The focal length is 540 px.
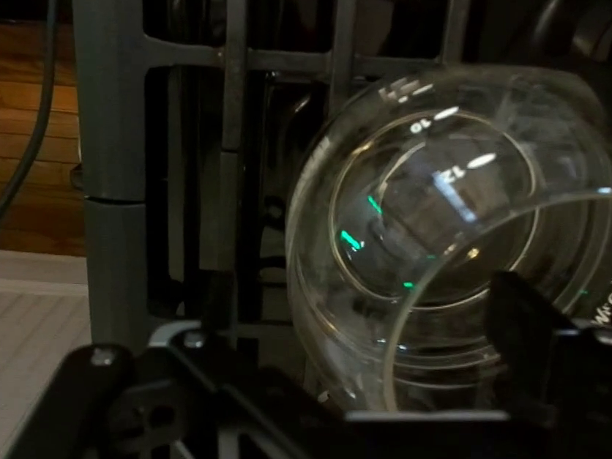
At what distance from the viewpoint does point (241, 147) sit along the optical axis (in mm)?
275

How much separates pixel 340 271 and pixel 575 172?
8.9cm

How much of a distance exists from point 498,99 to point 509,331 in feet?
0.235

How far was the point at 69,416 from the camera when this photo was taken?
0.296ft

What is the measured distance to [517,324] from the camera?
14.9cm

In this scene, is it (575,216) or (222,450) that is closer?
(222,450)

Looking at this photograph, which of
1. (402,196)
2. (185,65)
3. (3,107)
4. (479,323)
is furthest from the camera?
(3,107)

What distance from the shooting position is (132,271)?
0.293m

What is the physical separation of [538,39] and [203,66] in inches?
5.87

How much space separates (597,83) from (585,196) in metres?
0.056

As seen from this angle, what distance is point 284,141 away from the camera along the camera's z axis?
11.29 inches

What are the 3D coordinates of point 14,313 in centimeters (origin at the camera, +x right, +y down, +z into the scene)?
(-58.2, 16.8, 102.9)

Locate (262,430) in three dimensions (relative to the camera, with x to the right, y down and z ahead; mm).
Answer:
(-7, 32, 85)

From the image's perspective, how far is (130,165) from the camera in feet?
0.897

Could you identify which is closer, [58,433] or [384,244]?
[58,433]

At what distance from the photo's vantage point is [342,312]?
0.674 feet

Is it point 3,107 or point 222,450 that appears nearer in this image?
point 222,450

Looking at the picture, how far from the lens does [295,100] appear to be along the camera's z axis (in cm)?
27.9

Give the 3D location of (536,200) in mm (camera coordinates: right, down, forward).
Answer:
(59, -7, 143)

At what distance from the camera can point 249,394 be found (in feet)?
0.301

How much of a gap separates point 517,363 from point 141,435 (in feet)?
0.326

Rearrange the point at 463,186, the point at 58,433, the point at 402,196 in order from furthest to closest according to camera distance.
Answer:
the point at 402,196, the point at 463,186, the point at 58,433

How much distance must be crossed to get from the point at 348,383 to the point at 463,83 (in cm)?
11.2
